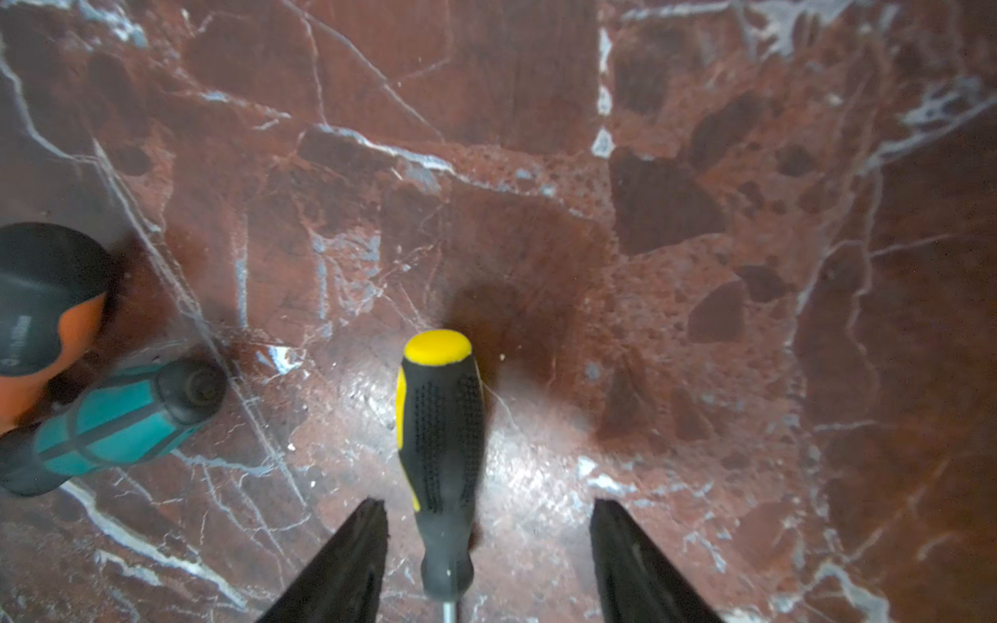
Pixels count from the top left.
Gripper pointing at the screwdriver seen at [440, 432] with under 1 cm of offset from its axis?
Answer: nope
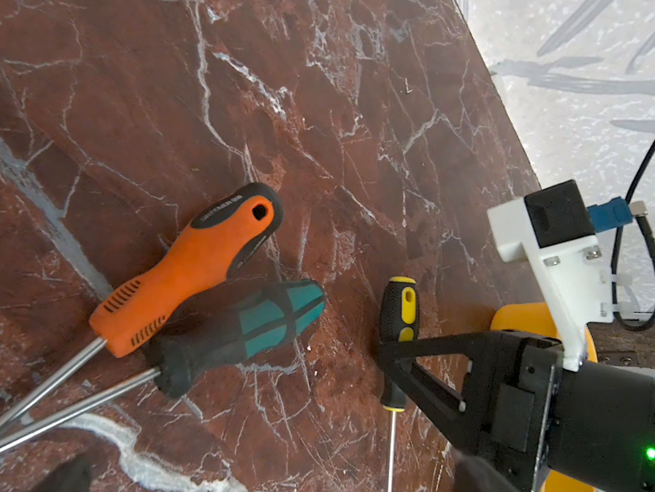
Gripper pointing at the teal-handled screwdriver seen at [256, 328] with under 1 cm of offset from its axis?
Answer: nope
